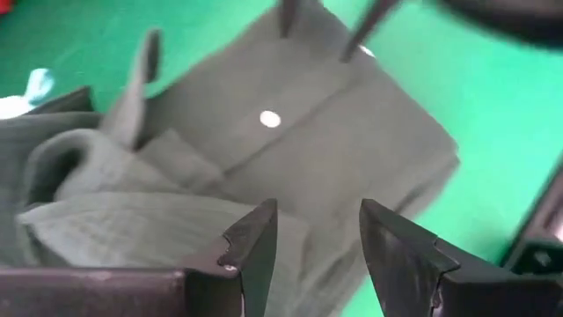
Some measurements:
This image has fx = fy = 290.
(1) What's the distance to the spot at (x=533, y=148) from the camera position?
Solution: 243 mm
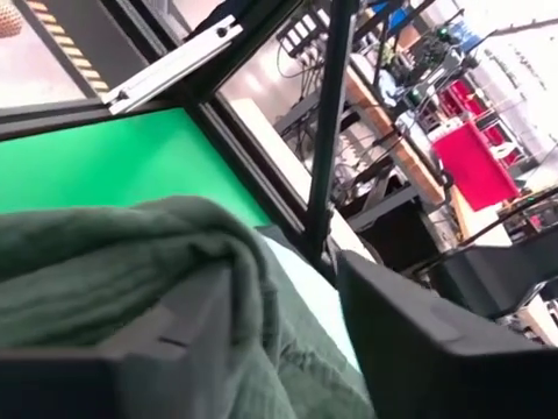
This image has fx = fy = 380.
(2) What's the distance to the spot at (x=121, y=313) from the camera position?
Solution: 95 mm
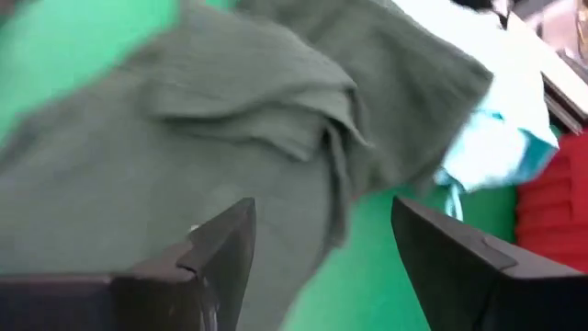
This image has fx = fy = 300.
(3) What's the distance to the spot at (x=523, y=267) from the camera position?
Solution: 60 mm
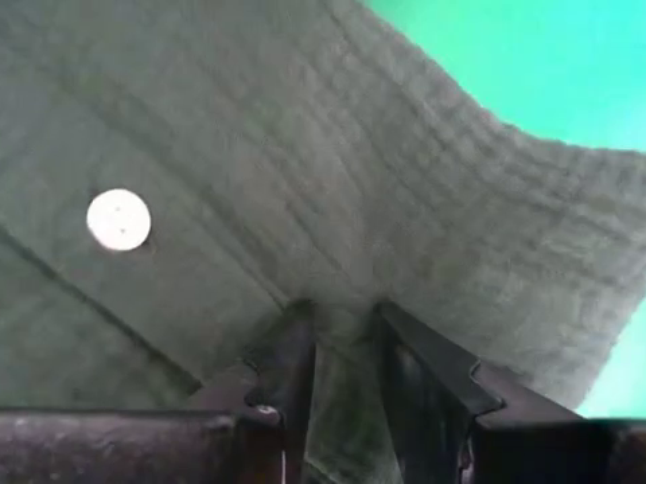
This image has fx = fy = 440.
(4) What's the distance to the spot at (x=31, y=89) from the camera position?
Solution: 88 mm
